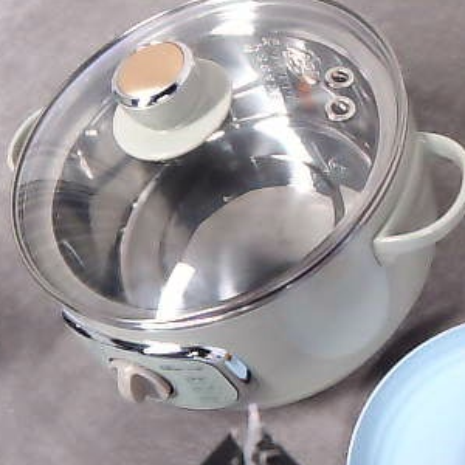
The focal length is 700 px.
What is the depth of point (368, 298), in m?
0.38
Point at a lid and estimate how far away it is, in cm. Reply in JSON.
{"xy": [121, 206], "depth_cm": 49.9}
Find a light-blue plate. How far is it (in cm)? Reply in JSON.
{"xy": [439, 425], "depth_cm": 41.4}
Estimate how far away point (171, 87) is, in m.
0.35
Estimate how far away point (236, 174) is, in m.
0.52
